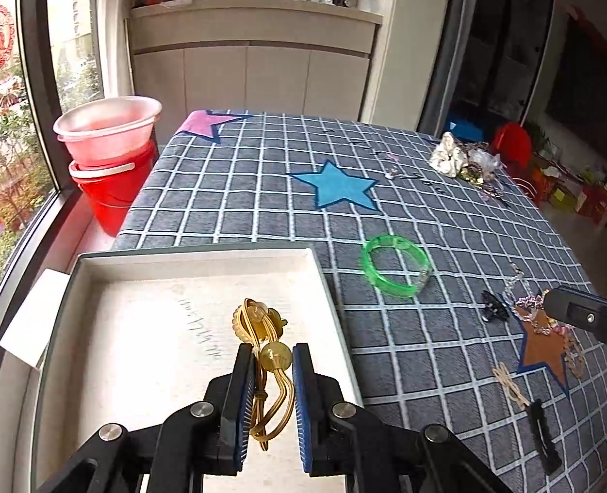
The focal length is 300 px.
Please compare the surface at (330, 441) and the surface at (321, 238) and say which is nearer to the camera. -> surface at (330, 441)
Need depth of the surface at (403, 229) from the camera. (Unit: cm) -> 35.3
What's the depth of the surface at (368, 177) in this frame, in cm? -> 43.7
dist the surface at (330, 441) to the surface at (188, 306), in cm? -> 19.0
